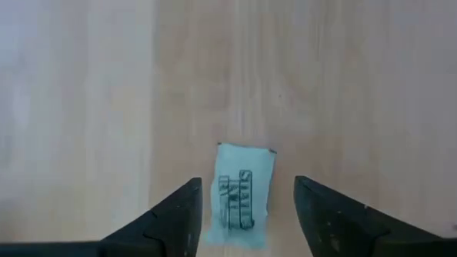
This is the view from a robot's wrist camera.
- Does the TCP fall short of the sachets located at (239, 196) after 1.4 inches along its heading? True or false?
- false
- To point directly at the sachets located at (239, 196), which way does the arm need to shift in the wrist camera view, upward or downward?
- down
